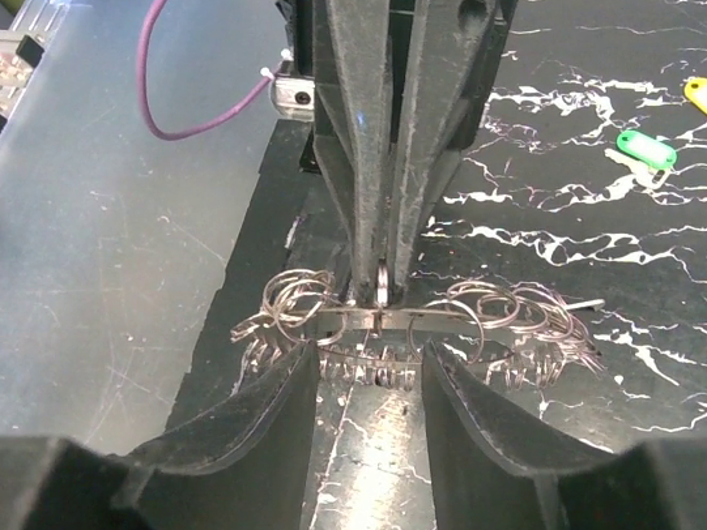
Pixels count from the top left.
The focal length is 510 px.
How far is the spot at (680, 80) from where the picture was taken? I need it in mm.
Estimated at 433 millimetres.

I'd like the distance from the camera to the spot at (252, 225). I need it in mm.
The spot at (252, 225) sits about 503 millimetres away.

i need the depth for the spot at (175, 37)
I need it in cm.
Roughly 63.4 centimetres from the viewpoint.

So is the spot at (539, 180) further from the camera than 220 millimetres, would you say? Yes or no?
Yes.

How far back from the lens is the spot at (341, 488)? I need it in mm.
The depth is 391 millimetres.

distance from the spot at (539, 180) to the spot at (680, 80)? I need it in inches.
Approximately 5.9 inches.

